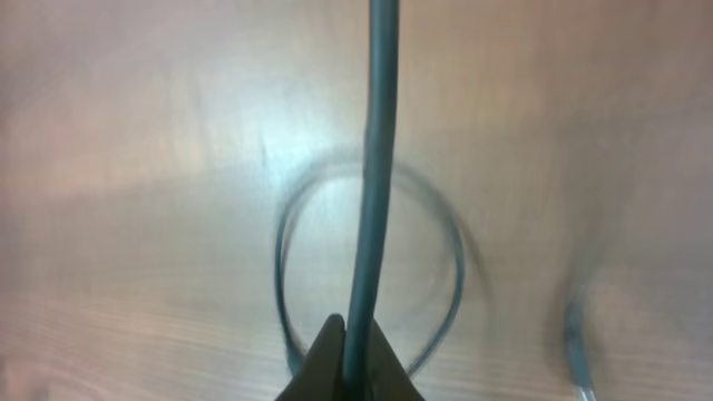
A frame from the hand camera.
Measured from the camera, the farther of the spot at pixel [154, 370] and the spot at pixel [267, 379] is the spot at pixel [154, 370].
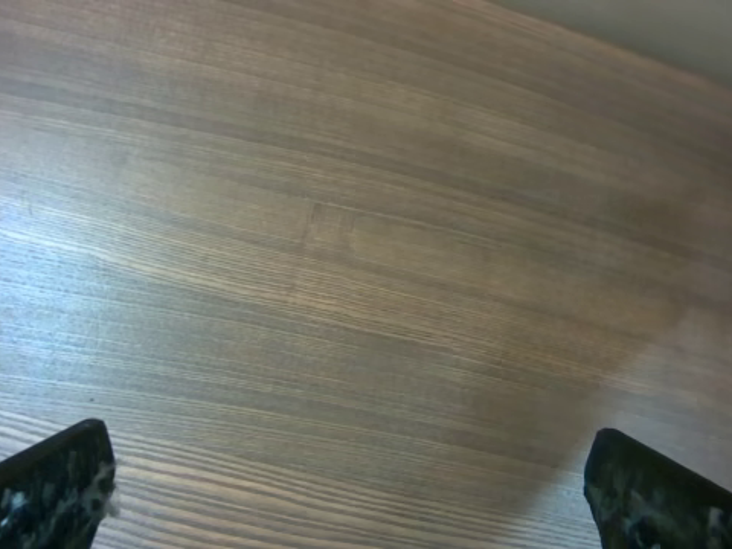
Measured from the camera, the farther of the spot at pixel [141, 279] and the spot at pixel [683, 144] is the spot at pixel [683, 144].
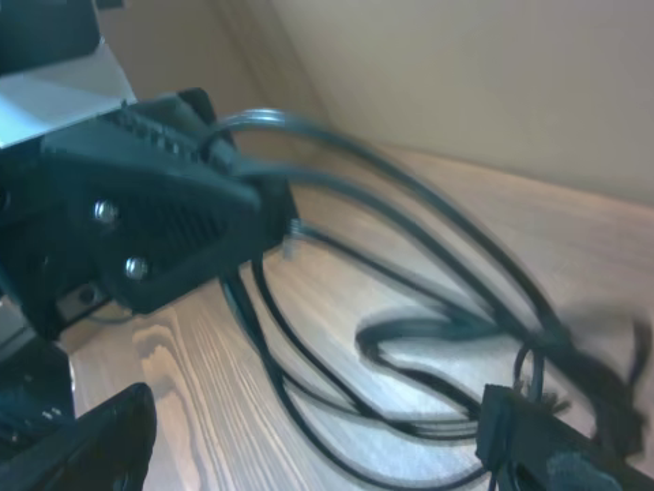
Measured from the camera, the farther of the spot at pixel [86, 274] and the spot at pixel [582, 96] is the spot at pixel [582, 96].
